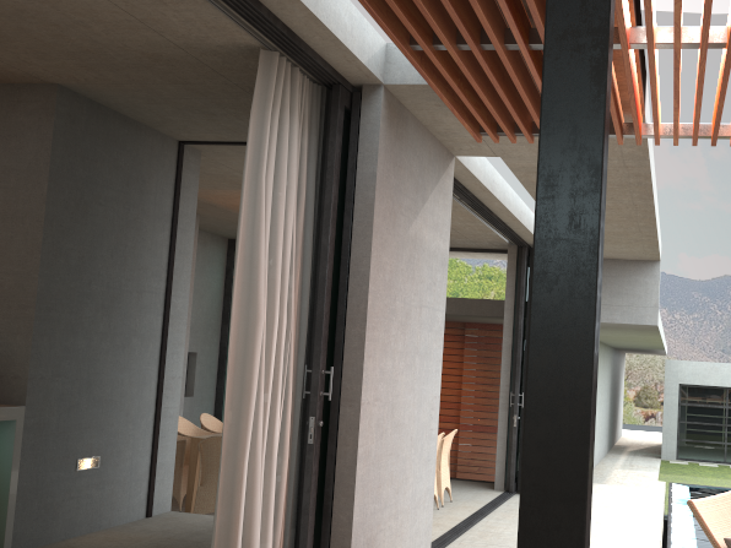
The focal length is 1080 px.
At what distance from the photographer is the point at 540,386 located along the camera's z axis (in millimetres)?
2002

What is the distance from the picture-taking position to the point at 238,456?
5601 millimetres

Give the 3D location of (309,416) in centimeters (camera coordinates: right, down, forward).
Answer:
(-31, 80, 614)

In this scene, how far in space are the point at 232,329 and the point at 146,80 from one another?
1952 millimetres

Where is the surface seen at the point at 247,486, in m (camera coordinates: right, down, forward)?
(-0.61, 1.10, 5.67)

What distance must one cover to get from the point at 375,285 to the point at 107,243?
7.44 ft

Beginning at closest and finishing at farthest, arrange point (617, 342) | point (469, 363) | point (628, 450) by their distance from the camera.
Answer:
point (469, 363) < point (617, 342) < point (628, 450)

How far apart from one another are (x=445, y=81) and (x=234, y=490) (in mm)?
2418

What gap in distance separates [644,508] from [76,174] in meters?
8.97

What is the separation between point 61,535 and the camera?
731 centimetres

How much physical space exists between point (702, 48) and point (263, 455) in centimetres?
303

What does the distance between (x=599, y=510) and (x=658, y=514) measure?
0.71 m

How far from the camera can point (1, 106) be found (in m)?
7.08

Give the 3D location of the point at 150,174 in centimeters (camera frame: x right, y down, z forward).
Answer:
(-162, -75, 824)

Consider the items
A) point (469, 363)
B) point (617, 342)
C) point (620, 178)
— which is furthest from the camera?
point (617, 342)

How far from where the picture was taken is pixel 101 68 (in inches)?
256

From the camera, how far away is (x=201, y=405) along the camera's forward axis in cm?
1573

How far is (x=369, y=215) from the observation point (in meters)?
6.33

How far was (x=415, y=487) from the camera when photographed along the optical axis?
7659mm

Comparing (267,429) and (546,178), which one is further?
(267,429)

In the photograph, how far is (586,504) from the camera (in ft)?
6.43

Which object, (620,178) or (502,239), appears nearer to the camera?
(620,178)

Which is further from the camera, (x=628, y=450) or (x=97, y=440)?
(x=628, y=450)
